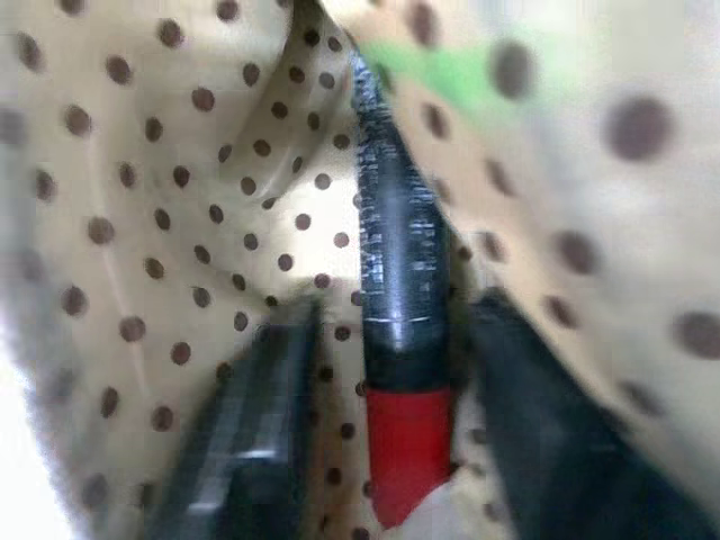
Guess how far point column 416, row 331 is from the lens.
~0.089 m
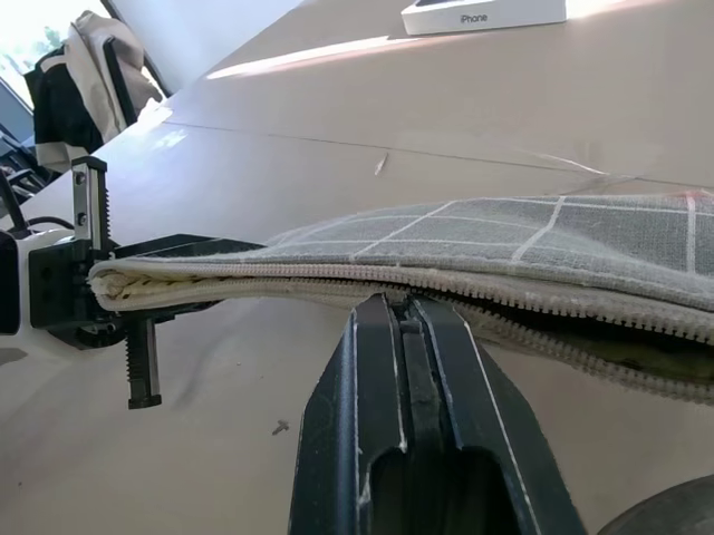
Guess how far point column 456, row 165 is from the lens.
~0.295 m
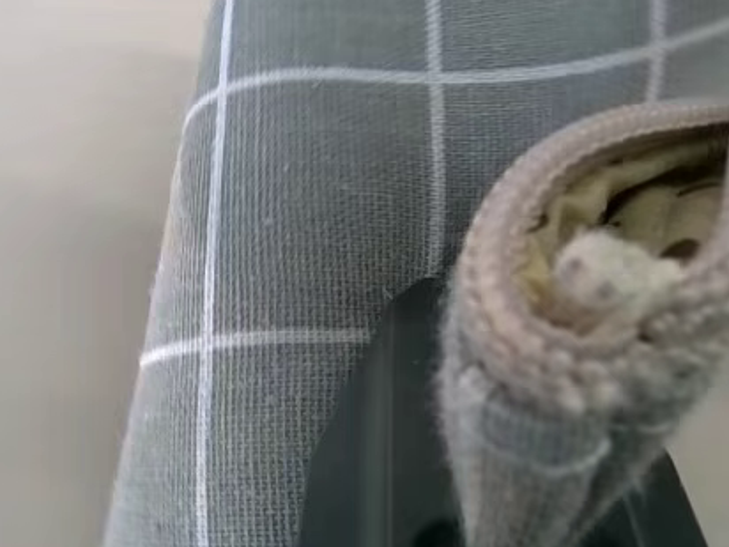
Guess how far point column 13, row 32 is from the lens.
~0.239 m
